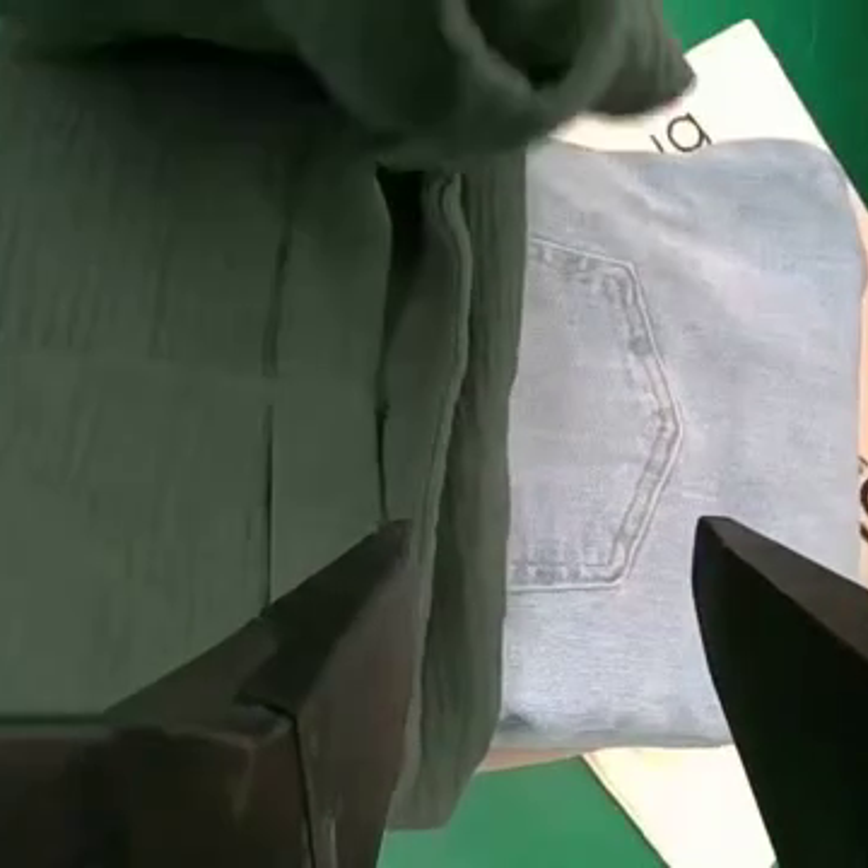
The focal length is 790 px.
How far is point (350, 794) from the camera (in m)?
0.074
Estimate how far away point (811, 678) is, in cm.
7.8
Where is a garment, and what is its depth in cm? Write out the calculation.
Location: (685, 396)
Edge pixels: (673, 742), (699, 152)
Apparent size = √((699 - 673)² + (742 - 152)²) = 591 px
Actual size ≈ 25.1 cm
Distance = focal length · actual size / apparent size = 790 · 25.1 / 591 = 33.6 cm
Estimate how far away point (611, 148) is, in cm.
38.4
